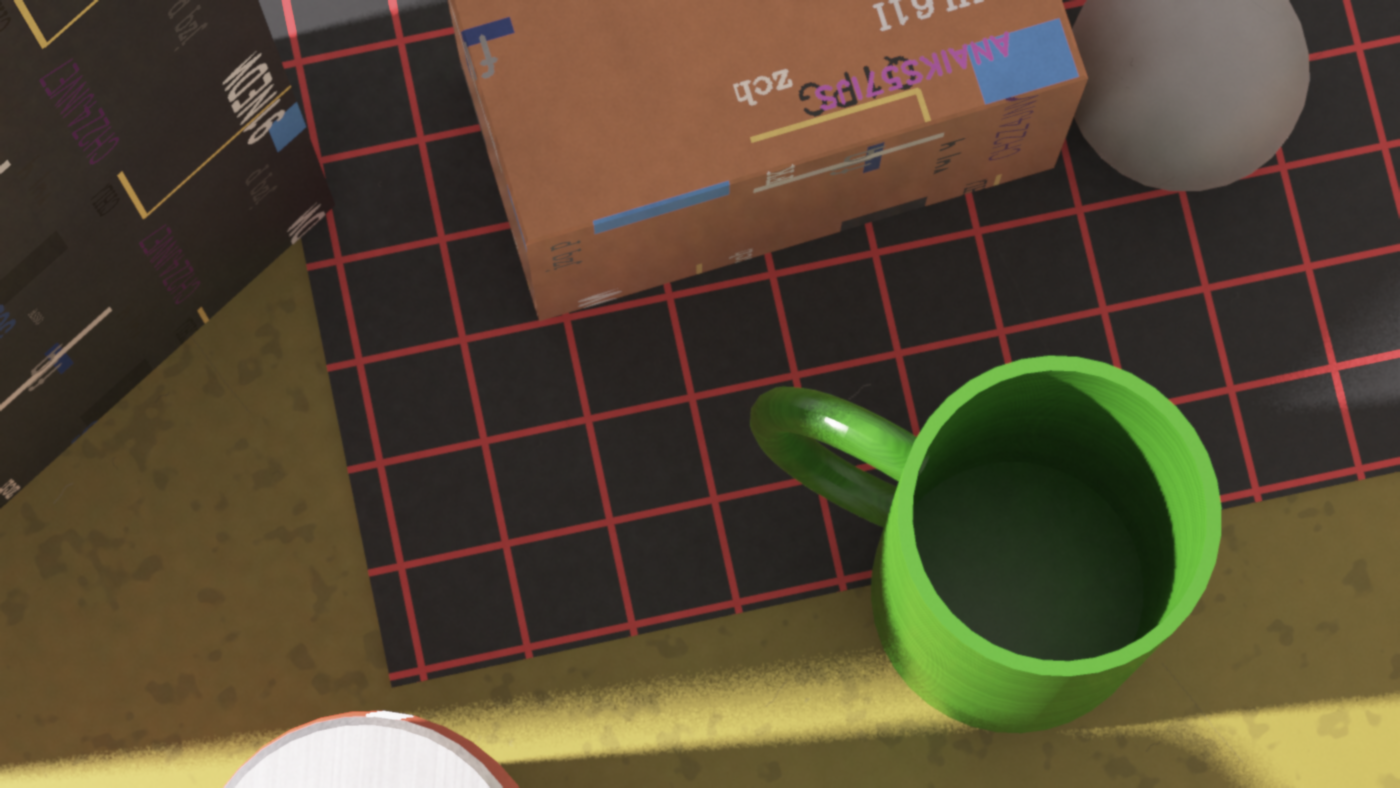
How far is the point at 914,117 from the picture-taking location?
828 millimetres

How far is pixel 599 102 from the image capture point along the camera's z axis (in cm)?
82.8

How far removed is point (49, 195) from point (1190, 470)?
0.24 metres

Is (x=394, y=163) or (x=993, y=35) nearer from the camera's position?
(x=993, y=35)

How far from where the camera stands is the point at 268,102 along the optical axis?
31.45 inches

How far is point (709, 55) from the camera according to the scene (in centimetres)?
83.0

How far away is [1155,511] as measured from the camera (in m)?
0.84

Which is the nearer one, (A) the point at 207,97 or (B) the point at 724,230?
(A) the point at 207,97

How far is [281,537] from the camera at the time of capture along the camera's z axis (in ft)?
2.92

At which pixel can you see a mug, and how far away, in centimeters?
(1017, 531), 88.7 centimeters

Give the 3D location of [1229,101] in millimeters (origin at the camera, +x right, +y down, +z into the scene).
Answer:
(120, -66, 858)

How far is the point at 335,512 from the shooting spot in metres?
0.89

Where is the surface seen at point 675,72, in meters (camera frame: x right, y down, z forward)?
(-0.005, -0.071, 0.830)

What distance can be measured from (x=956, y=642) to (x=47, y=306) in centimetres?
20.2

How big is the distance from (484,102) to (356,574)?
0.417 feet

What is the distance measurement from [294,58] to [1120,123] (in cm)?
20.1

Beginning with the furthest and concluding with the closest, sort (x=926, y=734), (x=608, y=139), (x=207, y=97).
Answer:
(x=926, y=734)
(x=608, y=139)
(x=207, y=97)

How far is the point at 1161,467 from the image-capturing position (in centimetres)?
81.5
